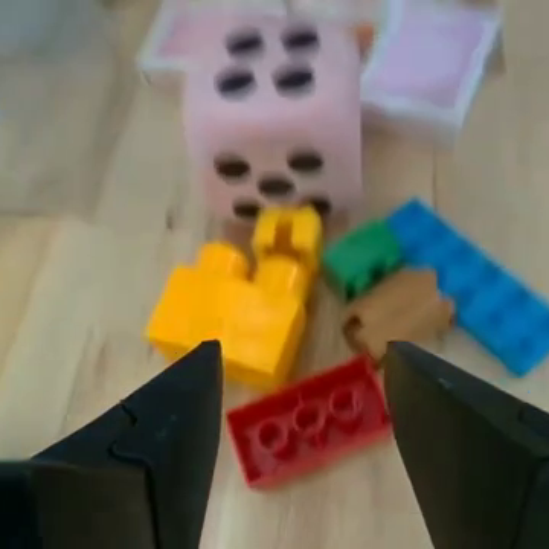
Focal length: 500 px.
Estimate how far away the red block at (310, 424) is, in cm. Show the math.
Actual size ≈ 3.4 cm
Edge pixels: (293, 384), (328, 465)
Size in pixels = √((328 - 293)² + (465 - 384)²) = 88 px
Distance = focal length × actual size / size in pixels = 500 × 3.4 / 88 = 19.3 cm
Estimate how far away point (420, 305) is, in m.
0.21
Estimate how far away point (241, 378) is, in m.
0.22
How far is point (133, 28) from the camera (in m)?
0.38
